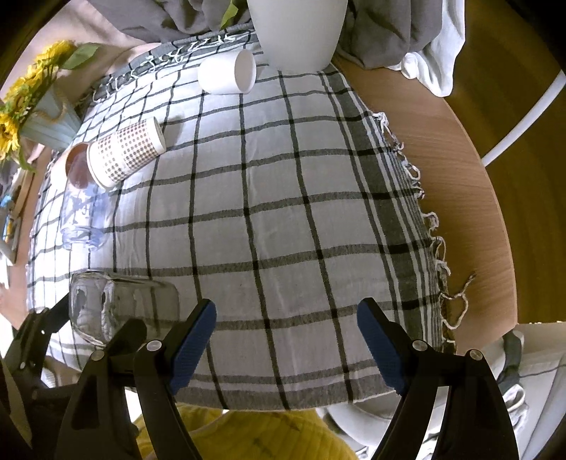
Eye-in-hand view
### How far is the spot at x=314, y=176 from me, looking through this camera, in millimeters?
211

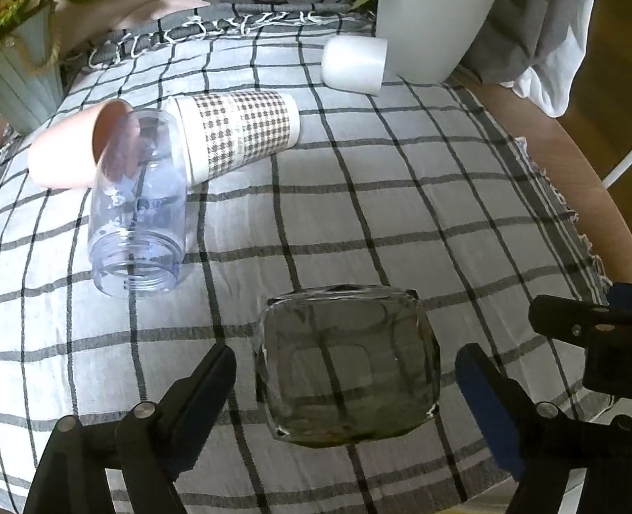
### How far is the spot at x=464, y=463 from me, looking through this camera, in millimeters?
152

